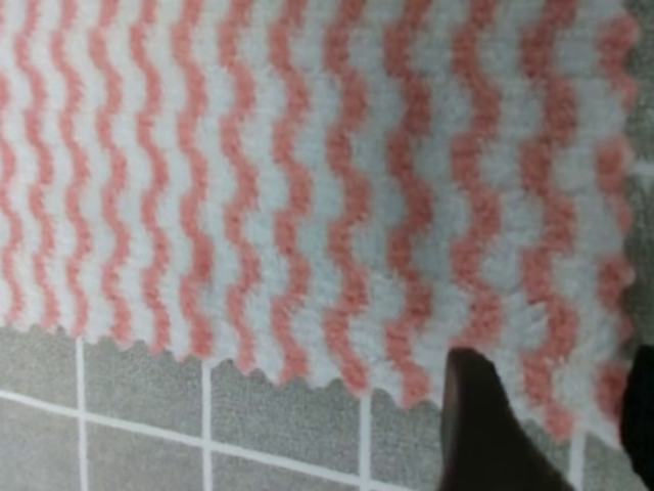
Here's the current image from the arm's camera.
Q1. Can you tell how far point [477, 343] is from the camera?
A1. about 137 millimetres

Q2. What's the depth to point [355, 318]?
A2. about 149 millimetres

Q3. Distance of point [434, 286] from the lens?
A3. about 139 millimetres

